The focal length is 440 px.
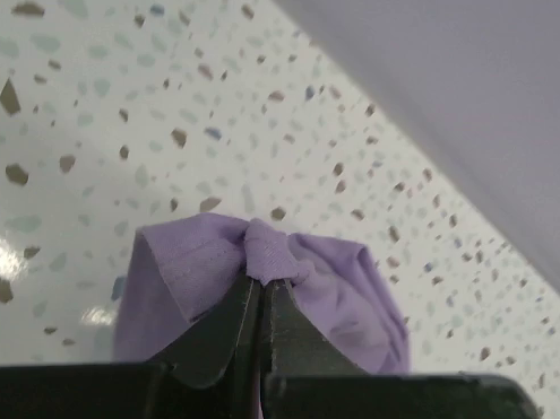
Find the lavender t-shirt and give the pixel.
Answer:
(304,287)

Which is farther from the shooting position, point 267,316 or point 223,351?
point 267,316

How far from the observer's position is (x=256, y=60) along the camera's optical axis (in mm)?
523

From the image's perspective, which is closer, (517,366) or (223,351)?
(223,351)

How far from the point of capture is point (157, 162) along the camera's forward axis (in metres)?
0.42

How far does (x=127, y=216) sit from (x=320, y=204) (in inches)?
8.66

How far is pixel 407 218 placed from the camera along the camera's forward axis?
1.935 ft

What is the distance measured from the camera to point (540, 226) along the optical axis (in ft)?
2.26

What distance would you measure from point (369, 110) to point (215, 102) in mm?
235

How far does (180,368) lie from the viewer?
0.07 meters

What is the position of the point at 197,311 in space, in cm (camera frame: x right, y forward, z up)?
(-2.6, 14.0, -3.2)

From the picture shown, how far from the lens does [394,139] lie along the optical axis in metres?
0.62

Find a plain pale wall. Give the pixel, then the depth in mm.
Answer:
[463, 68], 552 mm

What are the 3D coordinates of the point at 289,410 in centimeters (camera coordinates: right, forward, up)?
(0.1, 3.2, -1.5)

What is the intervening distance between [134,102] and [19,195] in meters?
0.14

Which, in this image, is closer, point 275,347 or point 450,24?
point 275,347

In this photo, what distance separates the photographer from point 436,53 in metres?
0.56

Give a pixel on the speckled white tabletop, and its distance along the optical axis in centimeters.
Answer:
(56, 123), 38.3 centimeters

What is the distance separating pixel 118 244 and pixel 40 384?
14.60 inches

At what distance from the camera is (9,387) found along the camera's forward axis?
3.3 centimetres
